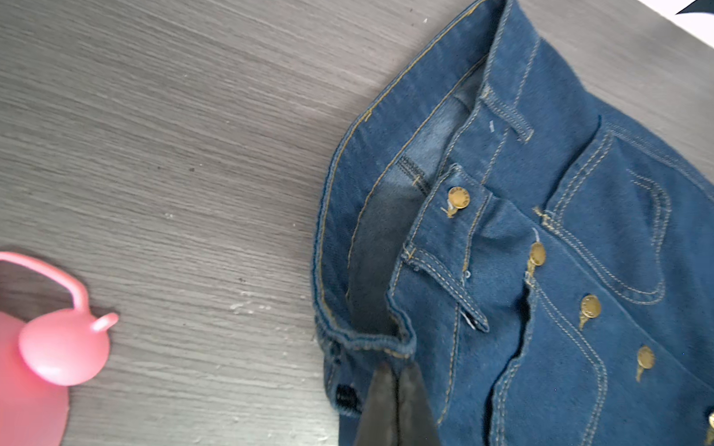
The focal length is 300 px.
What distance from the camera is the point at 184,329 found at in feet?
0.62

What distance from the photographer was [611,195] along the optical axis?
24.4 centimetres

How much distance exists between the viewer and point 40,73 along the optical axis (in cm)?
19.1

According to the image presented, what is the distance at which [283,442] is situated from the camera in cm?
18.9

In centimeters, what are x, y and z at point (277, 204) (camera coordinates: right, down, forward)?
(-5.1, -1.2, 20.5)

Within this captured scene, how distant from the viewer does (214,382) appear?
0.614ft

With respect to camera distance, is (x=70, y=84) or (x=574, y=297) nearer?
(x=70, y=84)

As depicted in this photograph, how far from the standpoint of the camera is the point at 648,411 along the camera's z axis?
8.80 inches

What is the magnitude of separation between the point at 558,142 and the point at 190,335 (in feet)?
1.01

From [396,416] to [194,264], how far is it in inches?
6.35

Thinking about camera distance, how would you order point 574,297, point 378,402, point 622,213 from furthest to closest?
point 622,213, point 574,297, point 378,402

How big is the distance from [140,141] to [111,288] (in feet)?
0.27

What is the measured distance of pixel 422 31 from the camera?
0.24 metres

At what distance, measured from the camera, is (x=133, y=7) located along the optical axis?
8.03 inches

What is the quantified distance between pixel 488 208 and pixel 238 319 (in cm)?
18.6

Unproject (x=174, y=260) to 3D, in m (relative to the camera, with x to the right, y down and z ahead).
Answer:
(-0.106, 0.020, 0.191)

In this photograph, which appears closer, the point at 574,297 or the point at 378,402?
the point at 378,402

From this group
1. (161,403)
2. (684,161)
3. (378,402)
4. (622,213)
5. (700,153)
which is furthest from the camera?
(700,153)

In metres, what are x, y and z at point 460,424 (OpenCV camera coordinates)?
(0.067, 0.121, 0.188)

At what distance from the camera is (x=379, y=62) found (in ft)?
0.76

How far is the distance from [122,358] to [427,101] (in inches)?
9.77

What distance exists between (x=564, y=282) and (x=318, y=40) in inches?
10.24
